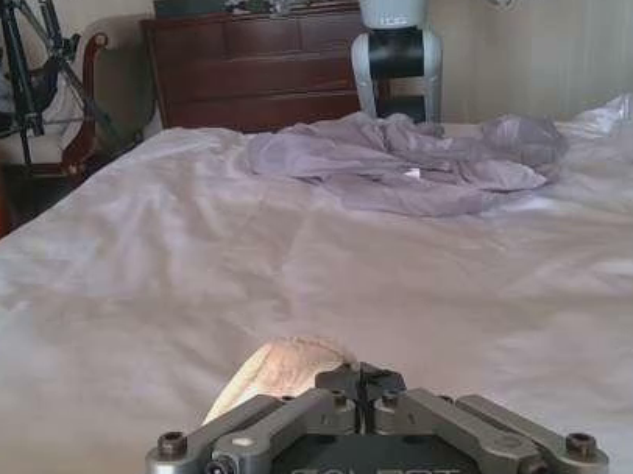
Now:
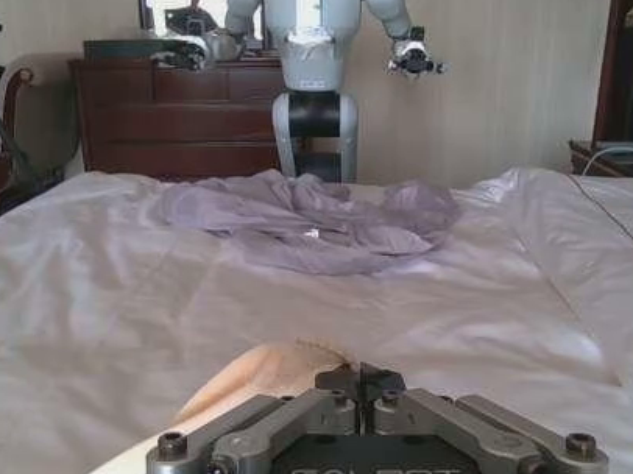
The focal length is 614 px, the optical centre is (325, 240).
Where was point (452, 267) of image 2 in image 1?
[571, 202]
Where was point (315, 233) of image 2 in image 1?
[416, 172]
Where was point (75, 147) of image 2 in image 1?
[153, 109]
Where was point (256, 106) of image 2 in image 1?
[331, 54]
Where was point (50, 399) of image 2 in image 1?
[161, 354]
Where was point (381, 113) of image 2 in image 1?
[460, 51]
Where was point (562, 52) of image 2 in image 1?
out of view
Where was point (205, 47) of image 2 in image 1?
out of view
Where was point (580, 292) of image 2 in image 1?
out of view
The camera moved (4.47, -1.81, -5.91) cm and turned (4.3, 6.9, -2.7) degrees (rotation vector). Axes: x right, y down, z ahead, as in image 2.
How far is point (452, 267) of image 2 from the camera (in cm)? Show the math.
Match in image 1: (571, 202)
Lens distortion: small
Without the rotation = (571, 202) rotated by (-4.3, -6.9, 2.7) degrees = (489, 258)
Disparity in x = 489 - 452 = 37 px
Pixels from centre = 489 - 325 = 164 px
Depth = (focal length * move right - pixels from centre * move ahead) / disparity = (614 * 4.47 - 164 * (-5.91)) / 37 = (2744.58 - (-969.24)) / 37 = 3713.82 / 37 = 100.4 cm
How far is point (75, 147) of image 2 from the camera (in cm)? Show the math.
Match in image 1: (153, 109)
Lens distortion: small
Without the rotation = (153, 109) rotated by (-4.3, -6.9, 2.7) degrees = (79, 142)
Disparity in y = 142 - 147 = -5 px, too small to triangulate
Depth ~ 319.8 cm
